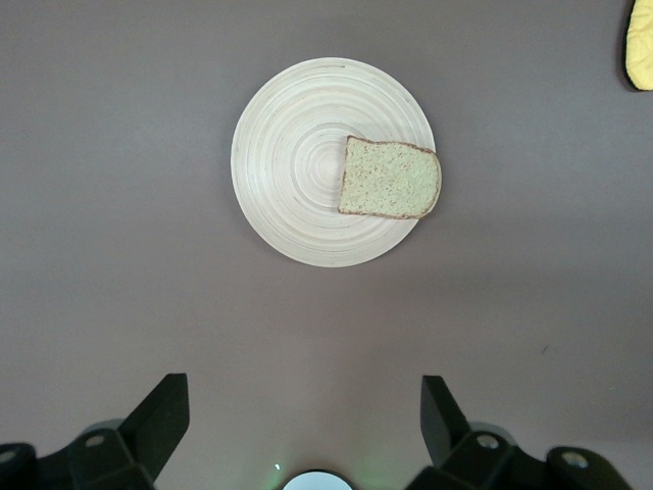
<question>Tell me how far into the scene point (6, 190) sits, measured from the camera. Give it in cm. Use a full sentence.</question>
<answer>The estimated depth of point (6, 190) from the camera is 64.8 centimetres.</answer>
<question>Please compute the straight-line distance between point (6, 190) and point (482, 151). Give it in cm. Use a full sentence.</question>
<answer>Point (6, 190) and point (482, 151) sit about 77.4 centimetres from each other.</answer>
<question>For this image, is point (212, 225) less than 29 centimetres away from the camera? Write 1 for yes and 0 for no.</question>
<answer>0</answer>
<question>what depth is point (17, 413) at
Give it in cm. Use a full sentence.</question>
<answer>From where the picture was taken, point (17, 413) is about 72.9 centimetres away.</answer>
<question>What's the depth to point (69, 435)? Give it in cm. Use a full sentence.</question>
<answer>The range from the camera to point (69, 435) is 73.5 centimetres.</answer>
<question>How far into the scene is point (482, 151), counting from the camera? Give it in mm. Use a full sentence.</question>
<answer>The distance from the camera to point (482, 151) is 613 millimetres.</answer>
